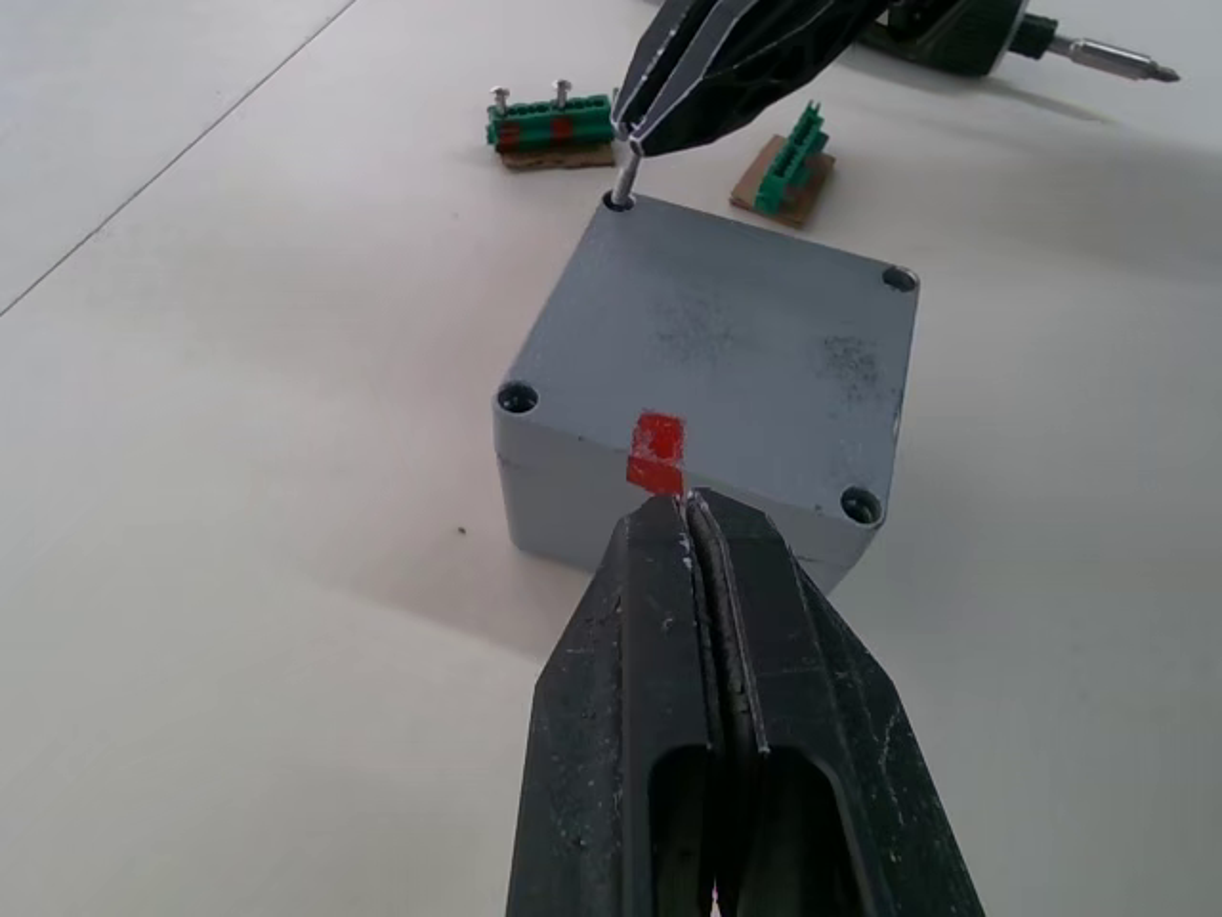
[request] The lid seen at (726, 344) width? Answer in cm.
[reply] 7.3 centimetres, roughly.
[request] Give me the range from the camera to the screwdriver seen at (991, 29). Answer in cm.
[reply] It's 30.2 centimetres away.
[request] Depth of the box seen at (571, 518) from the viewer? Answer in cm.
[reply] The depth is 16.1 centimetres.
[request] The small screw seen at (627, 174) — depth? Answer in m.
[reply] It's about 0.168 metres away.
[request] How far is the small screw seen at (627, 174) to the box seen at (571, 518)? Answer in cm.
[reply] roughly 7.7 centimetres
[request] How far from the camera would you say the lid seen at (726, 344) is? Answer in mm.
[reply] 149 millimetres or so.
